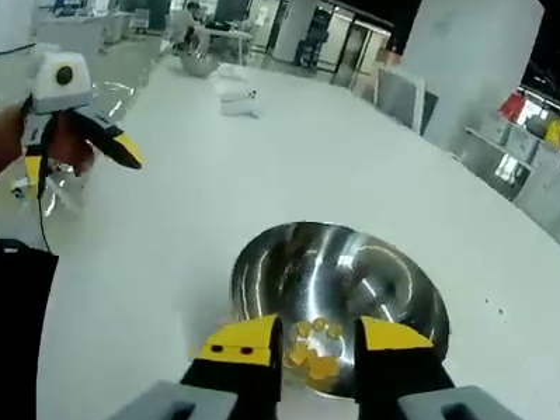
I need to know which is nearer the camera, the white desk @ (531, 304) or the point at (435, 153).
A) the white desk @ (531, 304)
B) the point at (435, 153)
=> A
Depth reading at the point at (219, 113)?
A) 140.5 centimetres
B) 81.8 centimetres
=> B
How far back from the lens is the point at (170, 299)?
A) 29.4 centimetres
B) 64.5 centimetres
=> A
